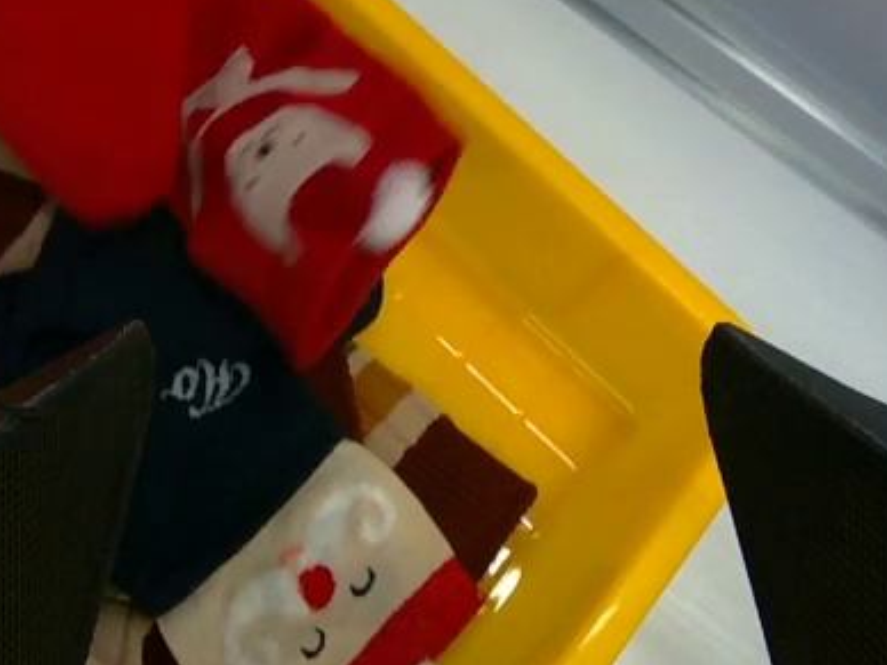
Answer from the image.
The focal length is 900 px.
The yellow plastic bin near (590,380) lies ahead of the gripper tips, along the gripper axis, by three inches.
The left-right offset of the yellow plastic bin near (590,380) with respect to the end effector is two inches to the right.
